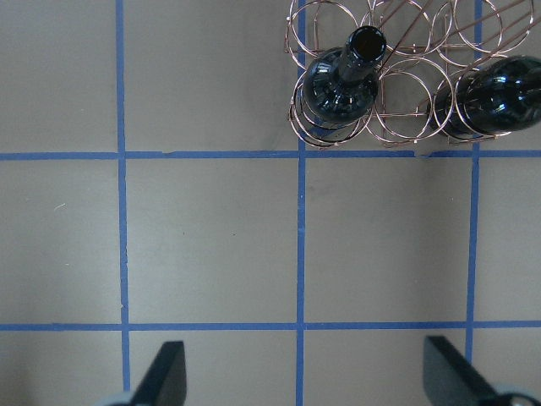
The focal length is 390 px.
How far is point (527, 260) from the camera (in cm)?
54.4
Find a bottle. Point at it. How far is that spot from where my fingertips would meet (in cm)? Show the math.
Where the fingertips would meet: pixel (301, 347), depth ≈ 16.0 cm
Bottle: pixel (341, 80), depth ≈ 33.7 cm
Ahead = object depth - fingertip depth = 33.7 - 16.0 = 17.7 cm
Right of the fingertips ≈ 4.6 cm
Down from the fingertips ≈ -16.3 cm
Straight-line distance = sqrt(ahead^2 + right^2 + down^2) = sqrt(17.7^2 + 4.6^2 + (-16.3)^2) = 24.5 cm
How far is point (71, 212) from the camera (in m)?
0.534
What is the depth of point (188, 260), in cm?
54.0
